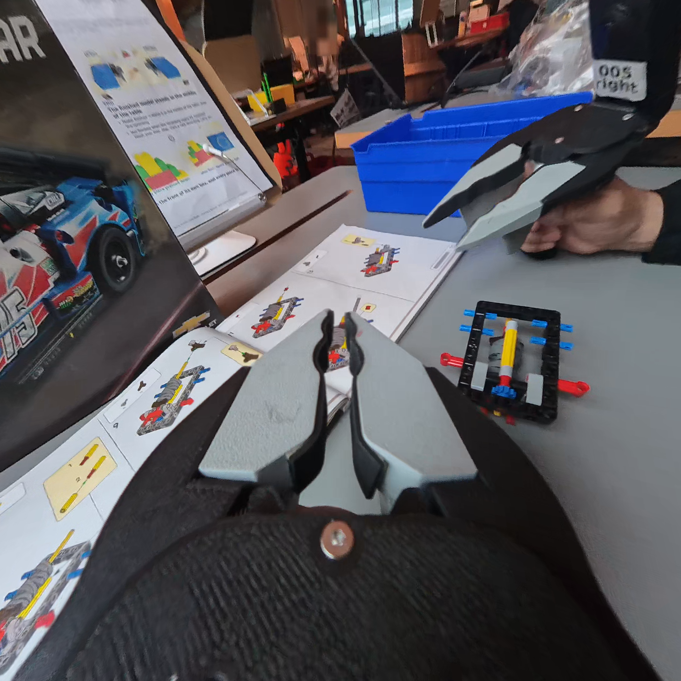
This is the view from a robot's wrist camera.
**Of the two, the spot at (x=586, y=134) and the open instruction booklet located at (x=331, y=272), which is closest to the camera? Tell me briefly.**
The spot at (x=586, y=134) is in front.

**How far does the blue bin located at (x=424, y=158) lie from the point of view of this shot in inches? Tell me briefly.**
The camera is 15.3 inches from the blue bin located at (x=424, y=158).

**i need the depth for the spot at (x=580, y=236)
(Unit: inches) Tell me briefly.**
It's roughly 10.9 inches from the lens.

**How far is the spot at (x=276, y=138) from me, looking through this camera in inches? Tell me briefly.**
The depth is 72.6 inches.

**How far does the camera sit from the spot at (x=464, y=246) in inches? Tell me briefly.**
Looks like 9.1 inches.

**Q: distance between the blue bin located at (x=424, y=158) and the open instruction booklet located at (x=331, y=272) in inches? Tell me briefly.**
Close to 8.0 inches.

